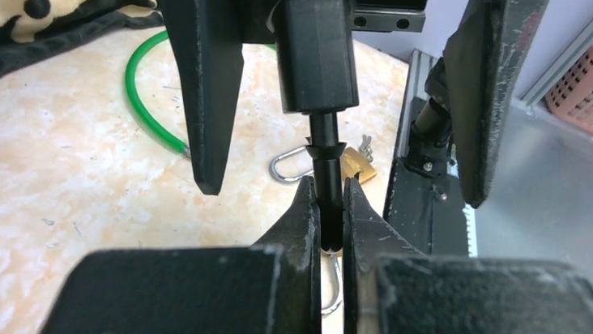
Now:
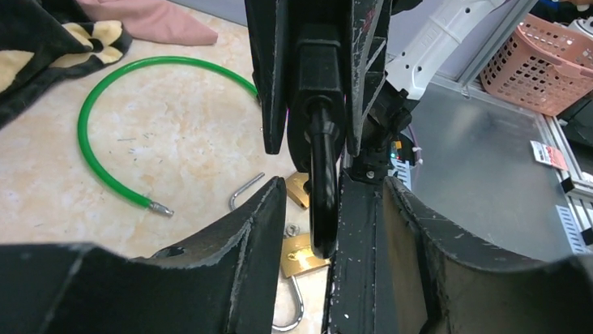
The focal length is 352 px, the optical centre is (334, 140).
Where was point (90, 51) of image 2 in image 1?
[153, 8]
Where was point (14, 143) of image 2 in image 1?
[63, 70]
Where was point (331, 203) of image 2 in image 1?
moved
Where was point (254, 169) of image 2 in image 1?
[300, 139]
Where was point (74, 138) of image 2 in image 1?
[121, 76]
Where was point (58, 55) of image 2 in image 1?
[125, 3]
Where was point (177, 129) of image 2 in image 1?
hidden
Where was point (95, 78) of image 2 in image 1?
[152, 31]
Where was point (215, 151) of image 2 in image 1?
[261, 115]
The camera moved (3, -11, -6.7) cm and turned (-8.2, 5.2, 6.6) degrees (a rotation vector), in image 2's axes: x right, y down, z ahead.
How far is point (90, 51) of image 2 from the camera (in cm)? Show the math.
Match in image 1: (153, 8)
Lens distortion: small
Without the rotation = (153, 8) rotated by (8.2, -5.2, -6.6) degrees = (77, -36)
Disparity in y = -36 - 51 = -87 px
Pixels from centre = -36 - 140 = -176 px
Depth = (focal length * move down - pixels from centre * move ahead) / disparity = (352 * (-11) - (-176) * (-6.7)) / (-87) = (-3872 - 1179.2) / (-87) = -5051.2 / (-87) = 58.1 cm
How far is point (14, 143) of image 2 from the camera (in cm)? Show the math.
Match in image 1: (63, 70)
Lens distortion: small
Without the rotation = (63, 70) rotated by (8.2, -5.2, -6.6) degrees = (-13, 46)
Disparity in y = 46 - 143 = -97 px
Pixels from centre = 46 - 140 = -94 px
Depth = (focal length * move down - pixels from centre * move ahead) / disparity = (352 * (-11) - (-94) * (-6.7)) / (-97) = (-3872 - 629.8) / (-97) = -4501.8 / (-97) = 46.4 cm
